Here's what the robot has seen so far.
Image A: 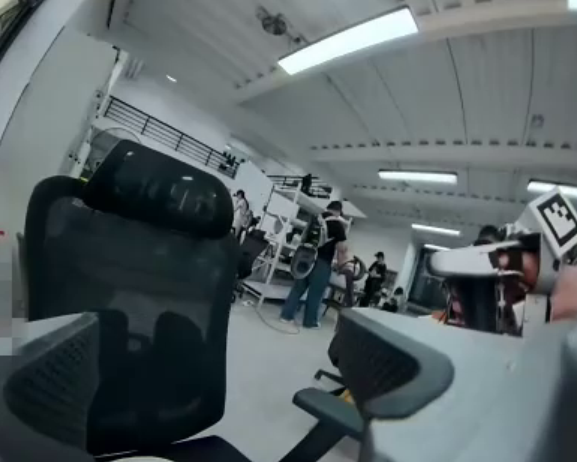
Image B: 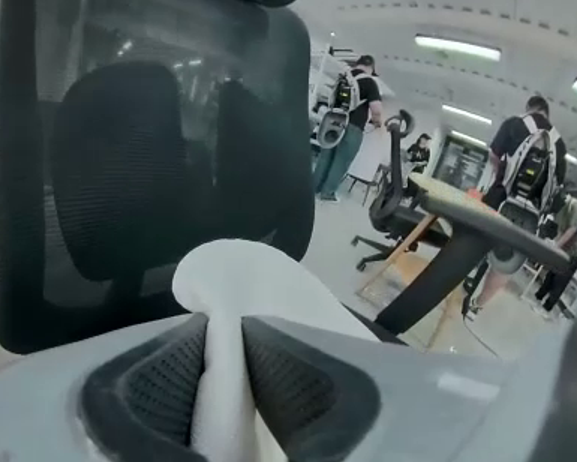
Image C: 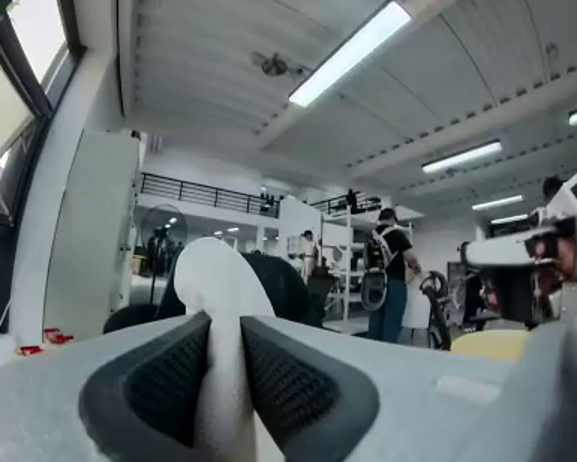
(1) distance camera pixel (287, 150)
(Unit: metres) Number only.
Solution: 3.47
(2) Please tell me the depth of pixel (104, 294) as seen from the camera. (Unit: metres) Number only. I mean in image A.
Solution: 0.33
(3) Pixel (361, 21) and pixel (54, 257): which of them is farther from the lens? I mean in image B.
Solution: pixel (361, 21)
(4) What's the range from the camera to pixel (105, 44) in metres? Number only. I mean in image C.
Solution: 1.00
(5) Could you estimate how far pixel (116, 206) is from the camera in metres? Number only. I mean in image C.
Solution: 1.16
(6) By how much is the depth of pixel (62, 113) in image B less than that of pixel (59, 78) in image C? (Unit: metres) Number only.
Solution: 0.73
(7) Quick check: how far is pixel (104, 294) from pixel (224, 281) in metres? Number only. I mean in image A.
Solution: 0.30
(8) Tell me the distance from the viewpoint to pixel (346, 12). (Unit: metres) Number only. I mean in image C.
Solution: 1.30
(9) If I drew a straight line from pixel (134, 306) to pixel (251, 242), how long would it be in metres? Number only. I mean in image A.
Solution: 3.07
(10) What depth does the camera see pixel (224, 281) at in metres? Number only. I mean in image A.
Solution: 0.58
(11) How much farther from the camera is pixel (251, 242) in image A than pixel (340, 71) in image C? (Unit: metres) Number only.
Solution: 1.91
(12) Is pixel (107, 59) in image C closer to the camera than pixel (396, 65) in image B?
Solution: yes
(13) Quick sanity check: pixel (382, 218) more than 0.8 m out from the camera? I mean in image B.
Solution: yes
